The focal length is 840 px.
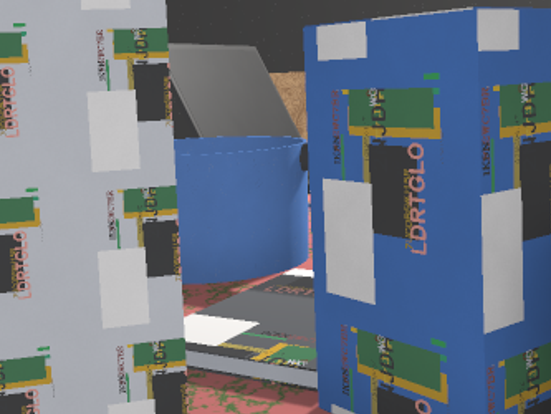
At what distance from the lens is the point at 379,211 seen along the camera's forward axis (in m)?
0.336

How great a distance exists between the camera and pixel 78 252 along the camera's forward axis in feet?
0.886

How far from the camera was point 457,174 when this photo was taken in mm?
302

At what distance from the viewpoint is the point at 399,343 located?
0.337 metres

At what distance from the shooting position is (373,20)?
32.4 centimetres

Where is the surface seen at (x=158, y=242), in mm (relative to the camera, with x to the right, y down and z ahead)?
(-38, 12, 276)

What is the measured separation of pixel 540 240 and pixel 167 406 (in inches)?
5.89

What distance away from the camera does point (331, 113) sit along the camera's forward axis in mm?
351

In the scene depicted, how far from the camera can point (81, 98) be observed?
263 mm

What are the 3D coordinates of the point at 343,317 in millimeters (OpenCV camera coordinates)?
(29, 47, 362)

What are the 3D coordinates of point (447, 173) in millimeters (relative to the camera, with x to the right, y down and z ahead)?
(63, -12, 305)

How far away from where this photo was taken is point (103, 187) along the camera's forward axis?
0.269 m

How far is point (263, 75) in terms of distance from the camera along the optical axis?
1.380 m
